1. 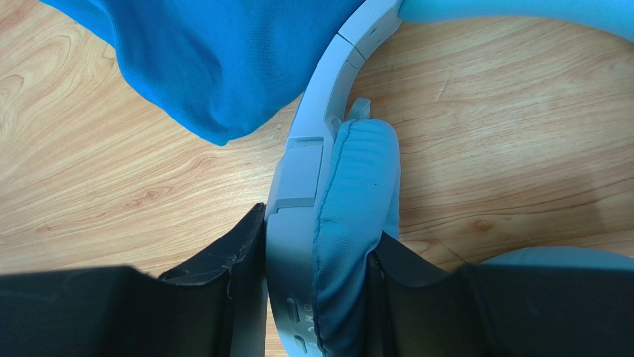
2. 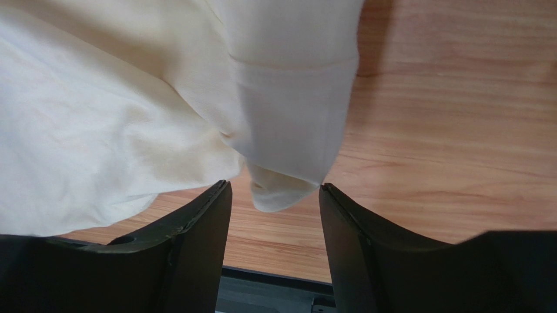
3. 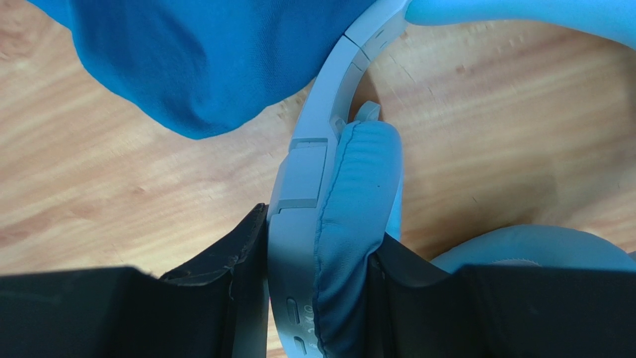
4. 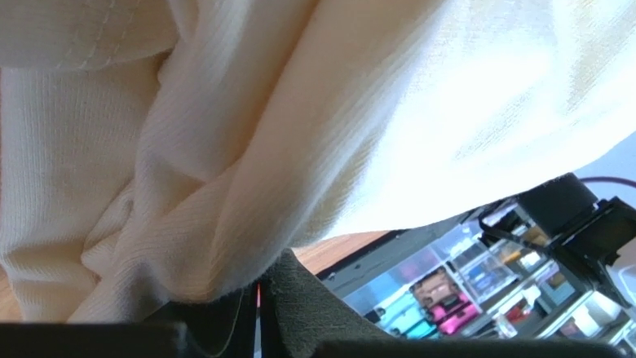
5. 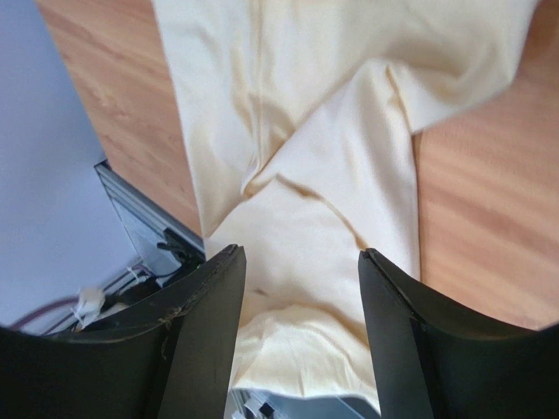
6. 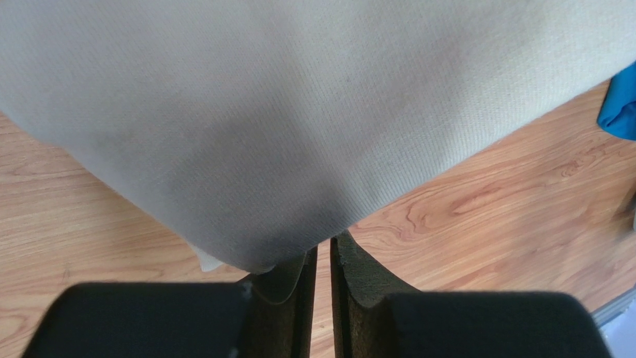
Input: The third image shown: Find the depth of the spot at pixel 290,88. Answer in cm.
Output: 15.6
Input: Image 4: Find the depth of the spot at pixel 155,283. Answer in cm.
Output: 8.9
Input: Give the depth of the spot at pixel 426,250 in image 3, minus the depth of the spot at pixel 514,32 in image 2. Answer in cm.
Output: 9.2
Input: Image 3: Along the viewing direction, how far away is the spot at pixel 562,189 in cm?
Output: 18.2
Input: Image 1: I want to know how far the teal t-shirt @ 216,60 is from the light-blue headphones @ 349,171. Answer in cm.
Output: 9.6
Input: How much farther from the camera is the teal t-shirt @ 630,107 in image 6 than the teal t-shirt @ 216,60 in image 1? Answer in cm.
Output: 10.0
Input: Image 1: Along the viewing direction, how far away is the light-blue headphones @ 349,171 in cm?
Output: 11.2
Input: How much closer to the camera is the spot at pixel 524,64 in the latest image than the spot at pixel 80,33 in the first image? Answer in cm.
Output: 9.4
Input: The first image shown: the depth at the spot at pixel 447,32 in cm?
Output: 14.3
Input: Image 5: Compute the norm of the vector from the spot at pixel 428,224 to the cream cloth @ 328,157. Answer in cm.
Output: 8.3
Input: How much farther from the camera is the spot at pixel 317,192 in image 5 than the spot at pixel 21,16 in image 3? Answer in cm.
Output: 14.3
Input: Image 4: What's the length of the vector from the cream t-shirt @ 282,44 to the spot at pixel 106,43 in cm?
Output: 2.4
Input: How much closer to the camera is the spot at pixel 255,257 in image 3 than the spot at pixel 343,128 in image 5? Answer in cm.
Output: 13.4
